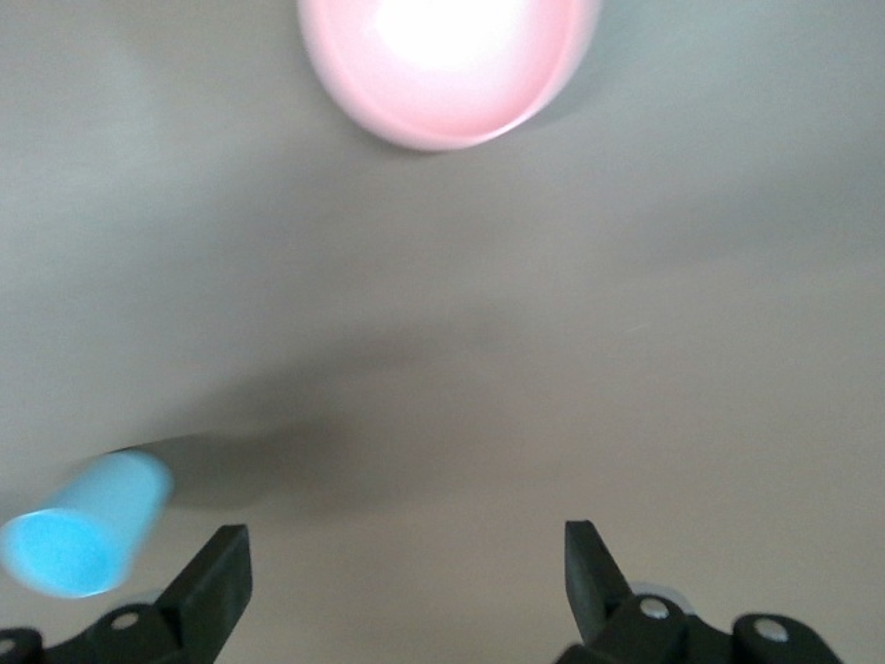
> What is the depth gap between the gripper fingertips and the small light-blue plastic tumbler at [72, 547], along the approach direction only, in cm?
About 18.7 cm, forward only.
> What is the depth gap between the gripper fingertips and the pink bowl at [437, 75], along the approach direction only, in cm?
About 16.3 cm, forward only.
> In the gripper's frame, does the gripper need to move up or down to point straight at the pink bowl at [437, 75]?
It's up in the gripper's frame.
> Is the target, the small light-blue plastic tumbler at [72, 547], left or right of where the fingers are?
Left, that's it.
